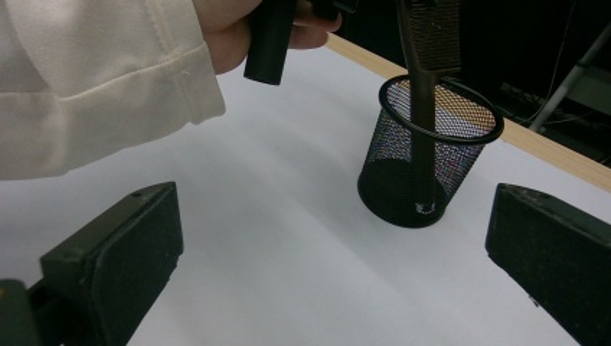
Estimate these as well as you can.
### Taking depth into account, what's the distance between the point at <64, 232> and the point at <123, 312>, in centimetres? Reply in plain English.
22.8 centimetres

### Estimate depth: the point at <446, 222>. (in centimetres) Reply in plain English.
Roughly 27.6 centimetres from the viewpoint.

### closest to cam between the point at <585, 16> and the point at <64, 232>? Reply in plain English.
The point at <64, 232>, by the look of it.

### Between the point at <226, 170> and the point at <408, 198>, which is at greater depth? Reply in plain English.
The point at <226, 170> is the farther one.

